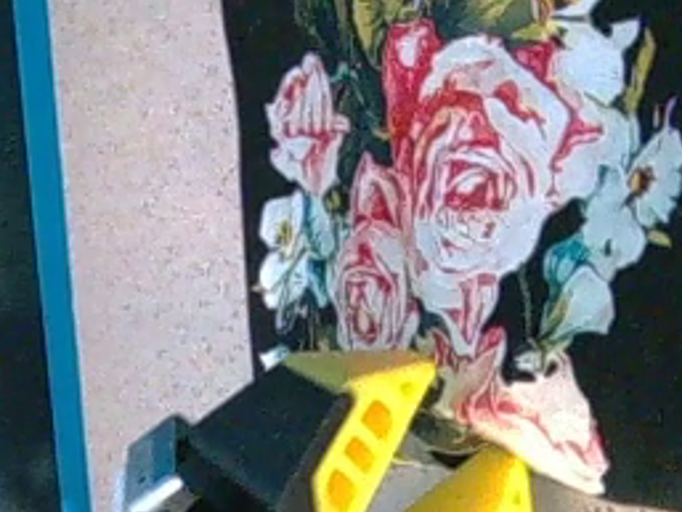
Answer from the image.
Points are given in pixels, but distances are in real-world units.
### How far would I have to move to get from point (333, 30) to point (272, 59) in a straight line?
4.9 centimetres

### Checking: how far is point (529, 250) from my camera right now?
29.0 centimetres

### What's the distance to point (616, 88) from the camera position?
27.0 centimetres

### I want to know how far point (351, 261) is from point (529, 250).
8.8 centimetres

### camera to point (274, 19) distance pls
40.5 centimetres

### From where this photo was taken, how far away is point (351, 261)?
36.5 centimetres

### I'd like to know which is nearer the camera: point (638, 120) or point (272, 59).
Point (638, 120)

